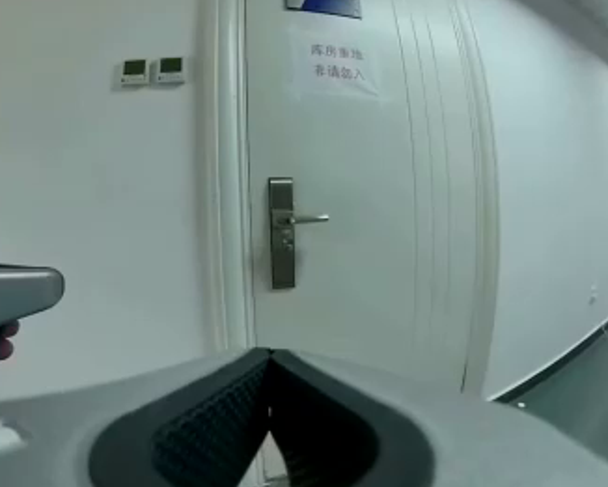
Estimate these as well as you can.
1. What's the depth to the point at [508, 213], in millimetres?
1094 mm
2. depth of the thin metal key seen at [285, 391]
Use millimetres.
I don't see a thin metal key.
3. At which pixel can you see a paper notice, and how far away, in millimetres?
[342, 69], 813 mm
